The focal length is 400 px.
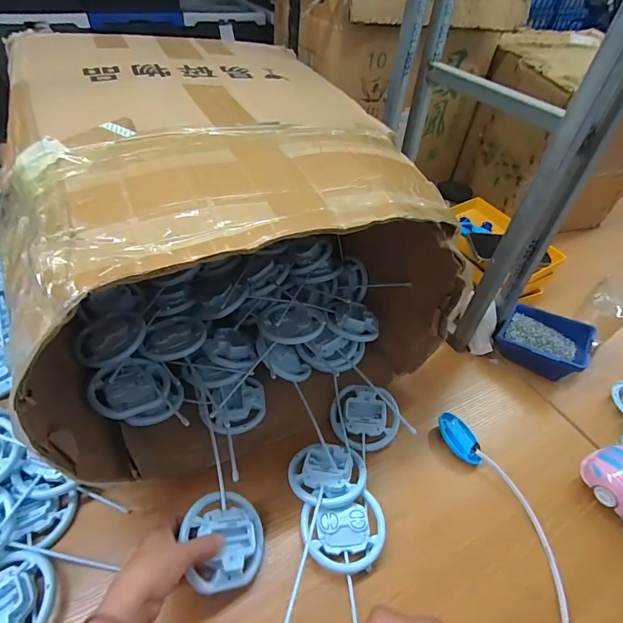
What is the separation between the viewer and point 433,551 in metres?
0.508

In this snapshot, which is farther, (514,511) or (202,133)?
(514,511)

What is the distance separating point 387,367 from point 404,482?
0.182m

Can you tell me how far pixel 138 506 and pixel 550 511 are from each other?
555mm

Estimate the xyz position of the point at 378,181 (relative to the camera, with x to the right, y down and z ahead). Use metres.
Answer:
(0.068, -0.132, 0.404)

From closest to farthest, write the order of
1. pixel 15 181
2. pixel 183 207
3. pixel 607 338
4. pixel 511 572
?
pixel 183 207
pixel 15 181
pixel 511 572
pixel 607 338

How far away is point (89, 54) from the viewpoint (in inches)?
21.68

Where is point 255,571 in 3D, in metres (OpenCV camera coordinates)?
(-0.066, 0.306, 0.466)

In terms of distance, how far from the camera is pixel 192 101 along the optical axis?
1.542ft

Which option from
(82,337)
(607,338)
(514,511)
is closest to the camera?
(514,511)

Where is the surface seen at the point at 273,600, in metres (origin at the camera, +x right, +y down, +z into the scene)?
(-0.044, 0.333, 0.456)

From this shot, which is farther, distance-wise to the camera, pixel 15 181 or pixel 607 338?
pixel 607 338

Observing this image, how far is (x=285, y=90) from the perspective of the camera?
549 mm

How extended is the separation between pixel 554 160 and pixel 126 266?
48.6cm

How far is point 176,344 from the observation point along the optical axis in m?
0.617

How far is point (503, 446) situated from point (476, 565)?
180mm

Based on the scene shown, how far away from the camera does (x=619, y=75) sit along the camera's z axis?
417mm

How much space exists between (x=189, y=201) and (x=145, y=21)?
2.538 meters

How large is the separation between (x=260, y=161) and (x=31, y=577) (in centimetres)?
52.8

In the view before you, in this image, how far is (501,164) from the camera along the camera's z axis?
0.858m

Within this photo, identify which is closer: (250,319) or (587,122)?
(587,122)

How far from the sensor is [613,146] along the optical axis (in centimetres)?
87.5

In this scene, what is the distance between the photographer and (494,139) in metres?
0.864
